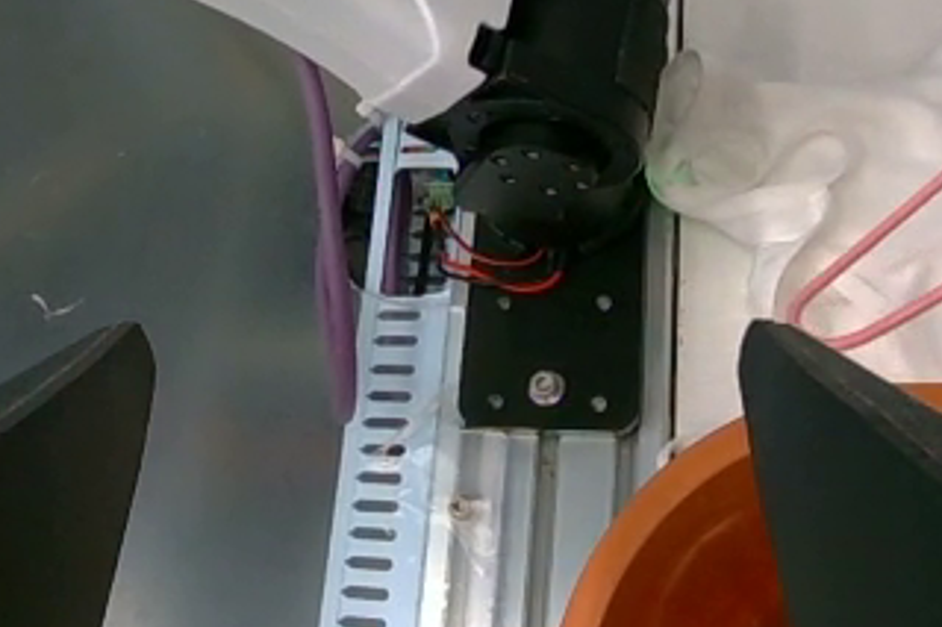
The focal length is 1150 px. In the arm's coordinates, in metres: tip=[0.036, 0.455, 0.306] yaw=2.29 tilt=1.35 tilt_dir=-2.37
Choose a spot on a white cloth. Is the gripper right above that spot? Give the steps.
White cloth: pixel (790, 169)
Going straight down, the gripper lands at: (588, 539)
Gap right in the image ~ 0.064 m
Gap up in the image ~ 0.159 m
Image right, in the arm's axes = (cos(yaw), sin(yaw)) = (cos(2.29), sin(2.29)) = (-0.659, 0.752)
Image up, in the arm's axes = (-sin(yaw), cos(yaw)) = (-0.752, -0.659)
Move = gap right * image right + gap up * image up = 0.064 * (-0.659, 0.752) + 0.159 * (-0.752, -0.659) = (-0.162, -0.057) m
New position = tip + move = (0.036, 0.455) + (-0.162, -0.057) = (-0.126, 0.398) m
Distance to move = sqrt((-0.162)**2 + (-0.057)**2) = 0.172 m
Lined up (within 0.02 m)? 0.172 >= 0.02, so no
